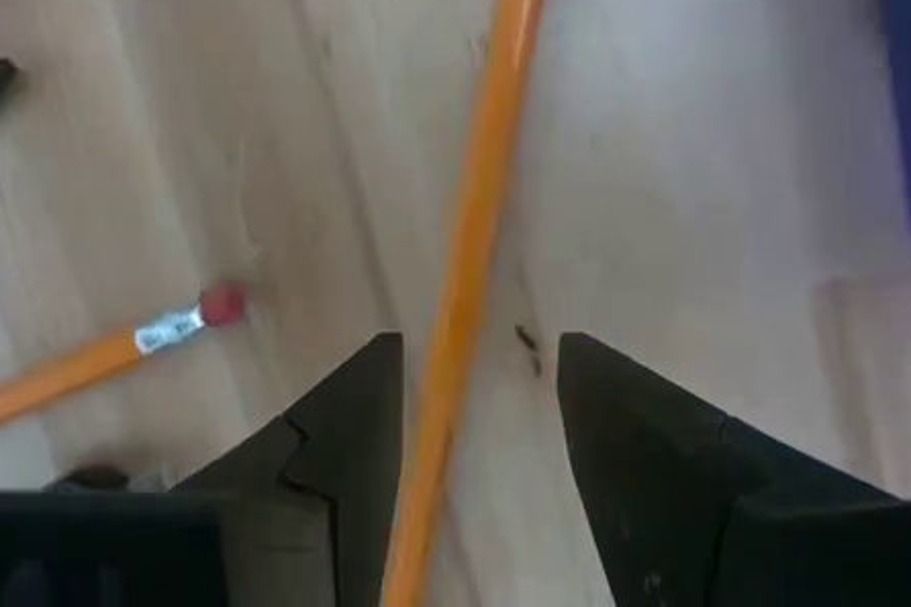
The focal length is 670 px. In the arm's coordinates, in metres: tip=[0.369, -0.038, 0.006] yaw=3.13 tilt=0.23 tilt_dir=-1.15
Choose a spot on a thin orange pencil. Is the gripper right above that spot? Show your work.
Thin orange pencil: at (470, 260)
Where the gripper would land: (486, 328)
Error right in the picture ≈ -0.003 m
Error up in the picture ≈ 0.013 m
Picture right, in the arm's axes = (cos(yaw), sin(yaw)) = (cos(3.13), sin(3.13)) = (-1.000, 0.012)
Picture up, in the arm's axes = (-sin(yaw), cos(yaw)) = (-0.012, -1.000)
Move = error right × picture right + error up × picture up = -0.003 × (-1.000, 0.012) + 0.013 × (-0.012, -1.000) = (0.003, -0.013) m
Goal = tip + move = (0.369, -0.038) + (0.003, -0.013) = (0.372, -0.051) m
Length of the move = √(0.003² + (-0.013)²) = 0.013 m
Lined up (within 0.02 m)? 0.013 < 0.02, so yes
